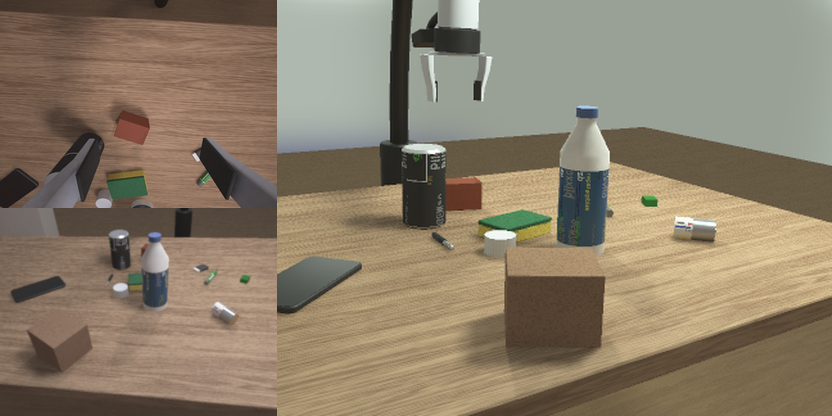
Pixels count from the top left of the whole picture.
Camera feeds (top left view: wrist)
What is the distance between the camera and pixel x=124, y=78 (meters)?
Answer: 0.258
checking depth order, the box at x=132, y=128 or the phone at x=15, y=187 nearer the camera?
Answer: box
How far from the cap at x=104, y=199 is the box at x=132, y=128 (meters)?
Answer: 0.242
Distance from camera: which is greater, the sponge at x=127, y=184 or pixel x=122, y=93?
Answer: sponge at x=127, y=184
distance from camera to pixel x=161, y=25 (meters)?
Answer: 0.228
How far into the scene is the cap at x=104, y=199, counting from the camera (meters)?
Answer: 0.332
